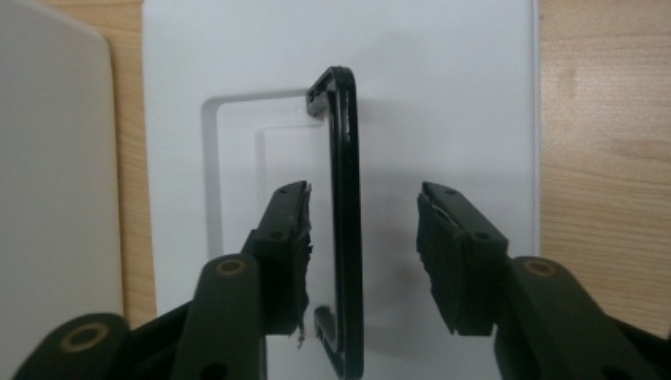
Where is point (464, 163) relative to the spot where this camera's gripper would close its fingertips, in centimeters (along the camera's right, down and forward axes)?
(4.6, -1.7, 3.3)

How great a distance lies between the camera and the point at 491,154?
143 mm

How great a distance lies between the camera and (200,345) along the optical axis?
5.2 centimetres

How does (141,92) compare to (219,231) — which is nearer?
(219,231)

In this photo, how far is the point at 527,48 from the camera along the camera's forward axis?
138mm

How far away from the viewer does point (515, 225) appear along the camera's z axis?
5.67 inches

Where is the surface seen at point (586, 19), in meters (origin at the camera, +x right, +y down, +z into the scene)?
(0.106, -0.072, 0.144)

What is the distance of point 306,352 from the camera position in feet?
0.519

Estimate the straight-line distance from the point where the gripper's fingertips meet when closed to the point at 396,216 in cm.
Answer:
4.3

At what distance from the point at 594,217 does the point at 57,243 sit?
0.813ft

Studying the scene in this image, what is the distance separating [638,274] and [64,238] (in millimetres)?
265

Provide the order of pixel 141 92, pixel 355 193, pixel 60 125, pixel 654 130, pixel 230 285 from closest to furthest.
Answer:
1. pixel 230 285
2. pixel 355 193
3. pixel 654 130
4. pixel 60 125
5. pixel 141 92

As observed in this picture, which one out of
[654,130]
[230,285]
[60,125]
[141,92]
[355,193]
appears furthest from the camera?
[141,92]

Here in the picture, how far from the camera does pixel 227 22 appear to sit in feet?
0.521

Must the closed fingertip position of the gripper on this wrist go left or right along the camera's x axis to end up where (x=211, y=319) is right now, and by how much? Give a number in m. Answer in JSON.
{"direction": "left", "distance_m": 0.029}

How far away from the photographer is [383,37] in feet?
0.484

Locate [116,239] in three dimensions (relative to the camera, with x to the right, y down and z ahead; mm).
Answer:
(-127, 29, 199)

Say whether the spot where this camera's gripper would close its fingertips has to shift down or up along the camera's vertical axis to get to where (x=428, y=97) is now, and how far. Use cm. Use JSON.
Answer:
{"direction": "up", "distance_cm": 4.6}

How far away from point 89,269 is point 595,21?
26.9 cm

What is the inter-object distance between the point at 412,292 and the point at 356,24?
119 mm

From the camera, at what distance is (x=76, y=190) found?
0.173 m

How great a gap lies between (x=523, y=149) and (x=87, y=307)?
0.746 feet

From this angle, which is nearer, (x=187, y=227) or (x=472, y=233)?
(x=472, y=233)

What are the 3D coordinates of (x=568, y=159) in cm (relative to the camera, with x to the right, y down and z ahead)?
(10.3, -1.3, 15.0)

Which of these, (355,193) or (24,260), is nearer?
(355,193)

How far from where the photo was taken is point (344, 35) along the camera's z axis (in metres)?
0.150

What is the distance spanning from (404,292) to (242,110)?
112mm
